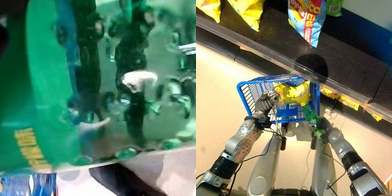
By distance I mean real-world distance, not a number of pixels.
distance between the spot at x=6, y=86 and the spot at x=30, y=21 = 2 cm
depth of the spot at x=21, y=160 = 9 cm
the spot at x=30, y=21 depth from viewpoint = 8 cm
